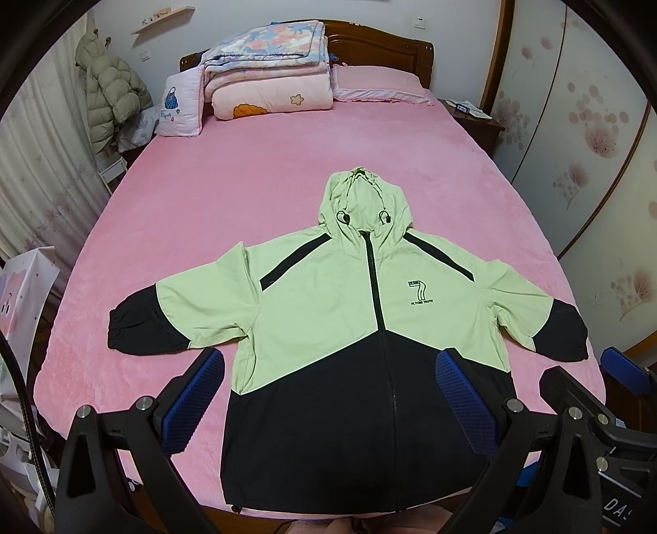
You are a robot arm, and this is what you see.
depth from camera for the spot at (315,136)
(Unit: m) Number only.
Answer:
0.935
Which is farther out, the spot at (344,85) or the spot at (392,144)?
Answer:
spot at (344,85)
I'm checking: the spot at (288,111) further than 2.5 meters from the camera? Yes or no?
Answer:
no
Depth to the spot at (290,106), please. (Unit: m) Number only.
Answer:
1.057
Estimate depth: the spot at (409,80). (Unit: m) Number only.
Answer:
1.210
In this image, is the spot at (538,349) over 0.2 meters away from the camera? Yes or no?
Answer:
yes
